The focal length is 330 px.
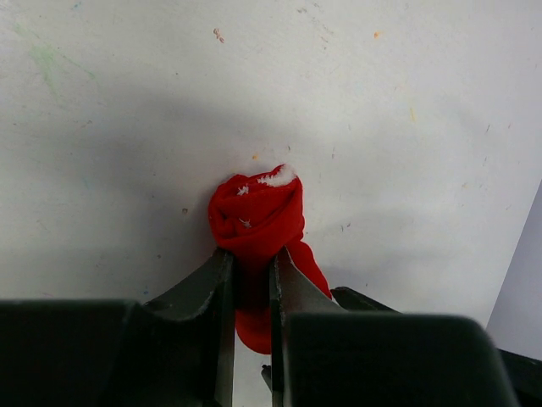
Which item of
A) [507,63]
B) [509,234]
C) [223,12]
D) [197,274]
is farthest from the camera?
[509,234]

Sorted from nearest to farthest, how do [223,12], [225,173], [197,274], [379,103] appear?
[197,274] → [223,12] → [225,173] → [379,103]

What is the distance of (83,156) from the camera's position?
0.119 m

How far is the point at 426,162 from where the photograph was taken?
0.275m

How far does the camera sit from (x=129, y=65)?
12.0 cm

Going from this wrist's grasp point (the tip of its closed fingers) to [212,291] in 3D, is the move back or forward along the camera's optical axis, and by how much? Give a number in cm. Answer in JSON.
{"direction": "back", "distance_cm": 6.4}

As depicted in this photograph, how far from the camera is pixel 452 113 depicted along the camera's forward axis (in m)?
0.280

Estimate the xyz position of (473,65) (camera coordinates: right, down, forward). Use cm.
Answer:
(17.6, -12.0, 28.2)

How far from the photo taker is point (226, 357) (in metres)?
0.089

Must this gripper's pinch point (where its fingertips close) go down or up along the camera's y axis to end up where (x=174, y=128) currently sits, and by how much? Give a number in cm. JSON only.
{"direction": "up", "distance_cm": 5.0}

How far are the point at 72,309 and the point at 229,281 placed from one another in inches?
2.43

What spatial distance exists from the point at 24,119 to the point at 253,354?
171mm

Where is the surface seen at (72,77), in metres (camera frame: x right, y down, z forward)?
(-0.066, -0.043, 0.110)

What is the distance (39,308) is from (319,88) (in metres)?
0.171

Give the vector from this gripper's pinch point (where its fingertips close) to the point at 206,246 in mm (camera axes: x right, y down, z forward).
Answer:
(-25, 2, 13)

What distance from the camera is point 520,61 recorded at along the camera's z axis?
0.341 meters

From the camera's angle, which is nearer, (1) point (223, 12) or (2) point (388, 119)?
(1) point (223, 12)

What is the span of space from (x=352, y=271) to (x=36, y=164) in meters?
0.208

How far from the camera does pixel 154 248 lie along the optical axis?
14.5 centimetres

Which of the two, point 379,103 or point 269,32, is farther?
point 379,103

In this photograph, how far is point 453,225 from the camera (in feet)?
1.140

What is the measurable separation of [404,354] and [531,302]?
0.699 m

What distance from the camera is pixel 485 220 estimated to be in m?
0.410

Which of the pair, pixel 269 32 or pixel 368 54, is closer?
pixel 269 32

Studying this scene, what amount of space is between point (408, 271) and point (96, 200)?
0.277m

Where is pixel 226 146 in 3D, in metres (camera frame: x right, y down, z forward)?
(-0.020, -0.028, 0.154)

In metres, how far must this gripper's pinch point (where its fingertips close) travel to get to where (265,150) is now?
0.050
